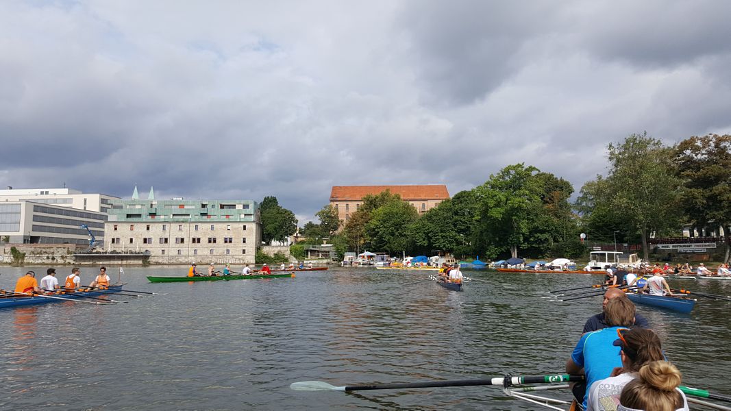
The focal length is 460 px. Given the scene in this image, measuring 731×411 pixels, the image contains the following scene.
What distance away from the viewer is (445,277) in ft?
118

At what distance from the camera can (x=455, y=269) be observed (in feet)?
113

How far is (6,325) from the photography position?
18406 mm

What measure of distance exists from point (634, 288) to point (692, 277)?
1051 inches

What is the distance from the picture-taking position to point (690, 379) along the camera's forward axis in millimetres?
10453

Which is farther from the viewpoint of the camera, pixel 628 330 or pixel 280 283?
pixel 280 283

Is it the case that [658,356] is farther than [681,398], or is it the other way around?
[658,356]

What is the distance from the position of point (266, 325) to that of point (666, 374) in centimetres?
1663

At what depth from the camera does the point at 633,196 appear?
56438mm

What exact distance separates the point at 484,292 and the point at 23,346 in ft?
86.8

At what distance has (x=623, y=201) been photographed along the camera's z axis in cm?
5562

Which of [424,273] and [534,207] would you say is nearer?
[424,273]

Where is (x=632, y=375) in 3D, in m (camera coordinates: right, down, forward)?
(2.49, 1.59, 4.29)

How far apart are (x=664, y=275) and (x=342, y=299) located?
32653 mm

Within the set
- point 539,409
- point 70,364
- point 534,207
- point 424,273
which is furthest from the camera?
point 534,207

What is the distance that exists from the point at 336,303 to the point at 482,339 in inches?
466

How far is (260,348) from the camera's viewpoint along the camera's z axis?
14180 mm

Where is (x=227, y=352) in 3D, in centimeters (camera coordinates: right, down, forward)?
(-409, 434, 1360)

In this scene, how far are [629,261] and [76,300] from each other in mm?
62402

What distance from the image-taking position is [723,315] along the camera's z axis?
20.3 metres

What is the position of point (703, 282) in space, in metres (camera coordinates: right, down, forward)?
(29.35, 6.70, 40.00)

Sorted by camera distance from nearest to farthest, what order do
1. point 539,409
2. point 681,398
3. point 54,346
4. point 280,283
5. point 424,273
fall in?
point 681,398 < point 539,409 < point 54,346 < point 280,283 < point 424,273

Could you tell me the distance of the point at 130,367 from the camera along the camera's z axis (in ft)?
38.8
